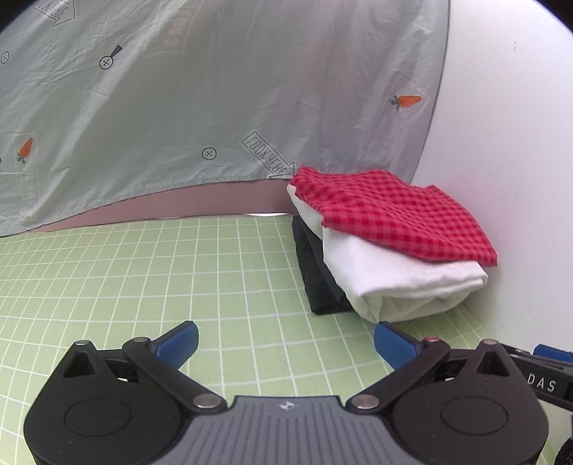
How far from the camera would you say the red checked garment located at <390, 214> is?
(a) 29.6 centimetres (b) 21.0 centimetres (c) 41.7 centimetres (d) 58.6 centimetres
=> (a) 29.6 centimetres
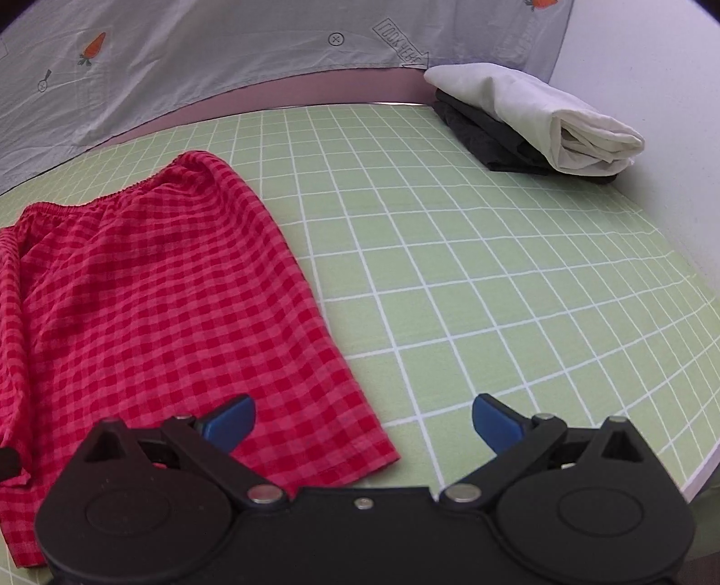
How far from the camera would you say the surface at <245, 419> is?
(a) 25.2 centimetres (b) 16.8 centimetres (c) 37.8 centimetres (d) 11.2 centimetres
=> (d) 11.2 centimetres
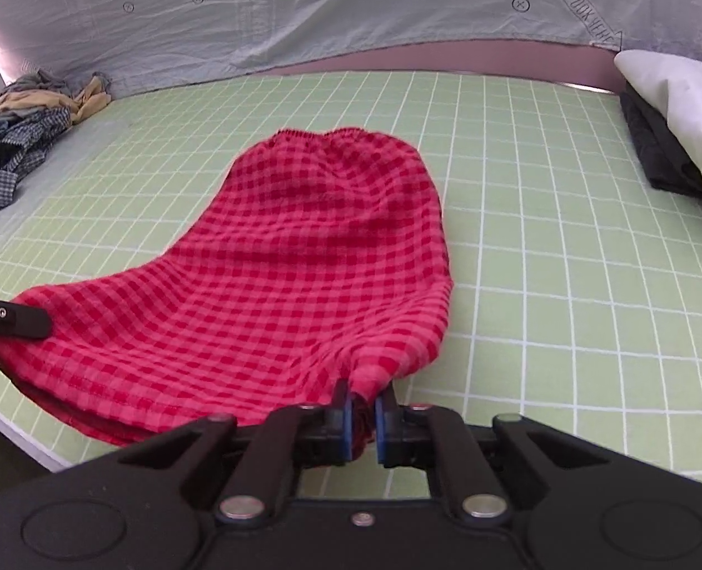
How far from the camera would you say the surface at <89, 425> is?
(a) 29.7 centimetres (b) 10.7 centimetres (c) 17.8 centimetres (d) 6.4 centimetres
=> (c) 17.8 centimetres
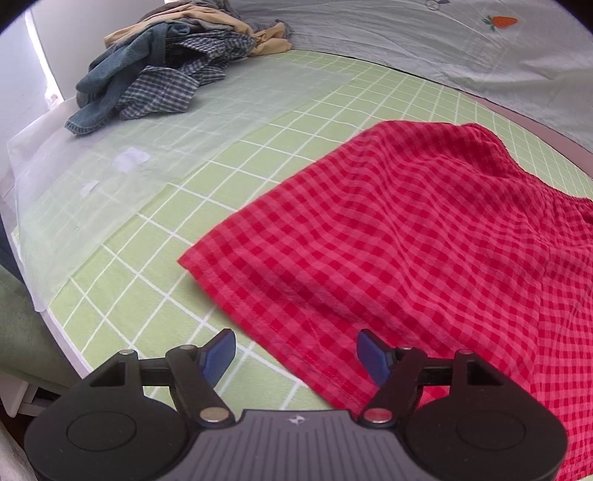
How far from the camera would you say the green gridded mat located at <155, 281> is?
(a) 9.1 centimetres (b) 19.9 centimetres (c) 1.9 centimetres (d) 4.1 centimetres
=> (b) 19.9 centimetres
